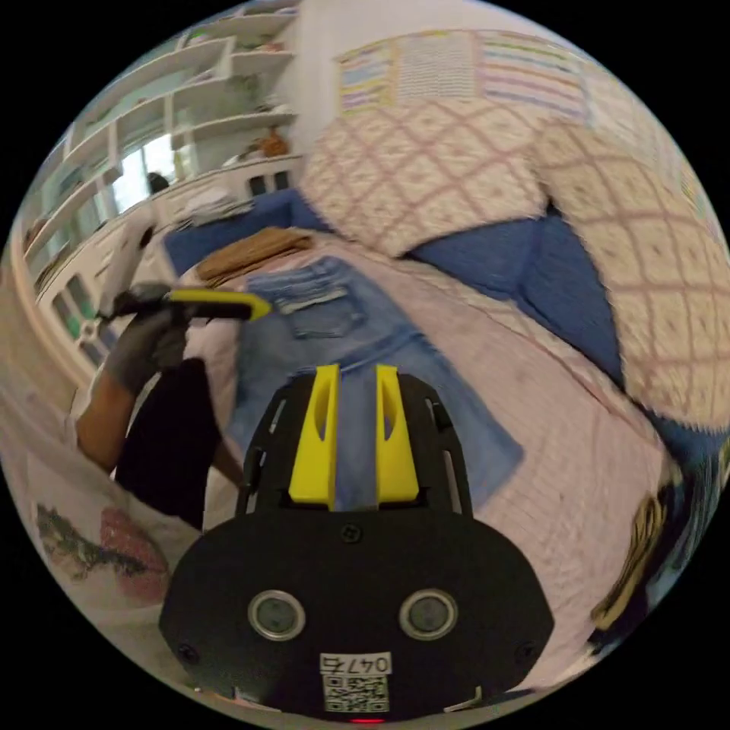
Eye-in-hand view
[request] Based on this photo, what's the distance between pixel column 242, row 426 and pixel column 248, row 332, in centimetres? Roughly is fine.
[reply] 16 cm
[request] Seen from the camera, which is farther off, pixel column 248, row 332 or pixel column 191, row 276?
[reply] Pixel column 191, row 276
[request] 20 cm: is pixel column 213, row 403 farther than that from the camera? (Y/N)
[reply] Y
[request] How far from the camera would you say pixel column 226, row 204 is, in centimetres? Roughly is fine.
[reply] 63 cm
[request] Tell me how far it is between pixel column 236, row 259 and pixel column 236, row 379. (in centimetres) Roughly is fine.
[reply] 52 cm
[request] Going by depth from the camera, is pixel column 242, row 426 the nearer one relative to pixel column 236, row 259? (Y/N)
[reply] Y
